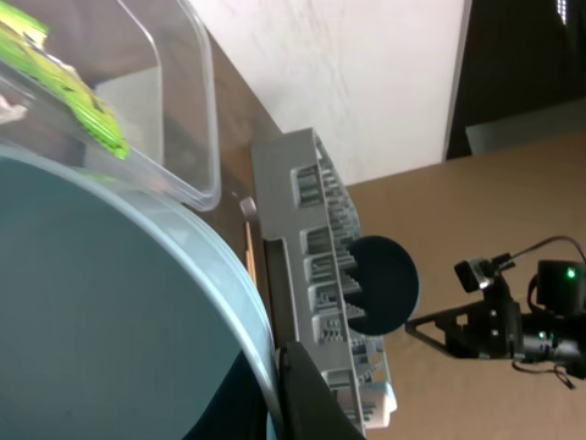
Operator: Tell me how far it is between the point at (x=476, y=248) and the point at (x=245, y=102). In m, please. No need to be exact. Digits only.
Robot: 0.76
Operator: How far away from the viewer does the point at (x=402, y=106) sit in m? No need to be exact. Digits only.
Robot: 0.84
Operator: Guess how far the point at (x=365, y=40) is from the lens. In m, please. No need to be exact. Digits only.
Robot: 0.63
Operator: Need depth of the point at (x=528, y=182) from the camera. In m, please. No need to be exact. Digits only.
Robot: 1.07
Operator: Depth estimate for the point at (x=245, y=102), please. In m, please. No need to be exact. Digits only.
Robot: 0.65
